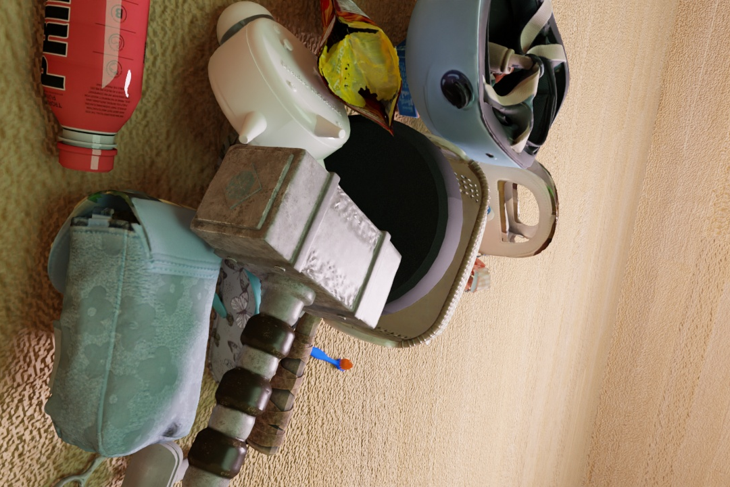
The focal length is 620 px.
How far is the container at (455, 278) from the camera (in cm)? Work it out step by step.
Edge pixels: (473, 160), (374, 343)
Physical size across the view ≈ 25.4 cm
Size in pixels = √((473 − 374)² + (343 − 160)²) = 208 px
Distance = focal length × physical size ÷ size in pixels = 620 × 25.4 ÷ 208 = 75.7 cm
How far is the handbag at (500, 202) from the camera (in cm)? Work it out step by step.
Edge pixels: (443, 139), (488, 255)
Physical size across the view ≈ 18.4 cm
Size in pixels = √((488 − 443)² + (255 − 139)²) = 124 px
Distance = focal length × physical size ÷ size in pixels = 620 × 18.4 ÷ 124 = 92.0 cm
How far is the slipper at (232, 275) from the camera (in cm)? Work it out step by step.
Edge pixels: (235, 132), (221, 378)
Physical size across the view ≈ 22.7 cm
Size in pixels = √((235 − 221)² + (378 − 132)²) = 246 px
Distance = focal length × physical size ÷ size in pixels = 620 × 22.7 ÷ 246 = 57.2 cm
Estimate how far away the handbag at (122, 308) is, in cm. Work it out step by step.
Edge pixels: (146, 196), (104, 457)
Physical size across the view ≈ 20.0 cm
Size in pixels = √((146 − 104)² + (457 − 196)²) = 264 px
Distance = focal length × physical size ÷ size in pixels = 620 × 20.0 ÷ 264 = 47.0 cm
